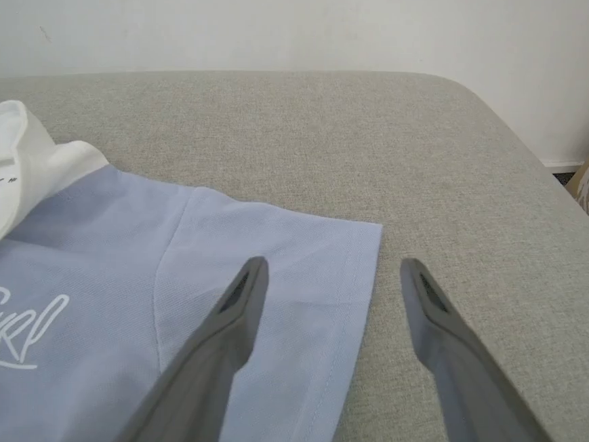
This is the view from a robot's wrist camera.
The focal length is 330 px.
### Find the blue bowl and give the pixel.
The camera can't see the blue bowl from here.

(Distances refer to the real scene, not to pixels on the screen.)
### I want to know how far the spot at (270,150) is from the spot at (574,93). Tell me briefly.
That's roughly 69.9 cm.

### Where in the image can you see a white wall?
(311,22)

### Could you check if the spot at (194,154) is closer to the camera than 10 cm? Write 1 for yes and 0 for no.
0

